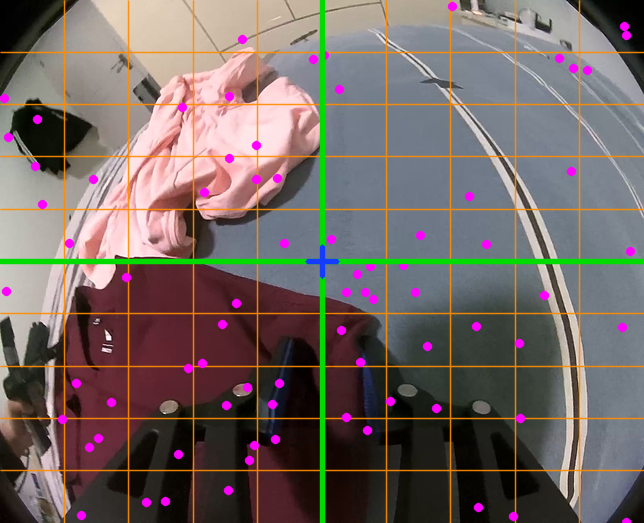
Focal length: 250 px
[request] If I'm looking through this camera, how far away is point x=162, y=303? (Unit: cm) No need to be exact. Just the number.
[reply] 14
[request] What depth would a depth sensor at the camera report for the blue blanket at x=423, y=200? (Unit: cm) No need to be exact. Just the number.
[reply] 12
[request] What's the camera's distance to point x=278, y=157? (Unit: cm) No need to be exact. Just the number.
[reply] 15
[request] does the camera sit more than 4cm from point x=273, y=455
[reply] Yes.
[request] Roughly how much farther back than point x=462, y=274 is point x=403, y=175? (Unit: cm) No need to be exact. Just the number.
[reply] 3
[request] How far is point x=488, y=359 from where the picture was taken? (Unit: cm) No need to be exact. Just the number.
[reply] 9
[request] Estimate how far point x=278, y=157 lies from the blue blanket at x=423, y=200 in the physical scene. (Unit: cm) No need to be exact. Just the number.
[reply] 10
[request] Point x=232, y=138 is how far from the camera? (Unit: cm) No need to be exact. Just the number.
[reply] 18
